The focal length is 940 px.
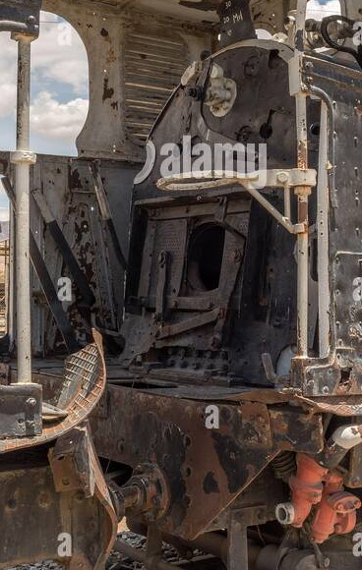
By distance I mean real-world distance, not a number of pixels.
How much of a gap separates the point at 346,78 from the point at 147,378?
6.90 feet

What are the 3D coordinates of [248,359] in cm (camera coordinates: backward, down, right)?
(-511, 39, 36)

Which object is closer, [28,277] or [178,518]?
[28,277]

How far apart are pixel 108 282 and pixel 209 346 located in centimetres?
131

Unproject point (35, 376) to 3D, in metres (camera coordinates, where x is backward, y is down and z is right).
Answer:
(-5.16, 0.49, -0.78)

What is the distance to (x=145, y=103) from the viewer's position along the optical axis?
6733mm

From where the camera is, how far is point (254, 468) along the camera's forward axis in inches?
169

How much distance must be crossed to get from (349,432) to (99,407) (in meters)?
1.70

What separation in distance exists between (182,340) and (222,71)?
163 centimetres

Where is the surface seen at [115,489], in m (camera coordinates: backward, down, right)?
(-4.60, 0.97, -0.31)

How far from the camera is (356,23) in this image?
5.55m

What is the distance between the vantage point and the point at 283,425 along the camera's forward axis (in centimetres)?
413

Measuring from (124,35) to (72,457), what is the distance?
4.06 meters

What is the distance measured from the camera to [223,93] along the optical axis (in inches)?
216

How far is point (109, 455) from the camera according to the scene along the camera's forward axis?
5185mm

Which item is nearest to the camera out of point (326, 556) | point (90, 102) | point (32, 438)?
point (32, 438)

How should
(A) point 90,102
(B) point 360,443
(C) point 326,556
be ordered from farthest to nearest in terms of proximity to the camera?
1. (A) point 90,102
2. (C) point 326,556
3. (B) point 360,443

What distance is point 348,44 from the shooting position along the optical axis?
5.27 metres

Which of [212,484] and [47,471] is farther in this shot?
[212,484]

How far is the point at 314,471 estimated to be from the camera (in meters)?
4.36

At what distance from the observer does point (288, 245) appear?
4.96 metres

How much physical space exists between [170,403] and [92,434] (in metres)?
0.80

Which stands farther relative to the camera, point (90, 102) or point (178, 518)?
point (90, 102)
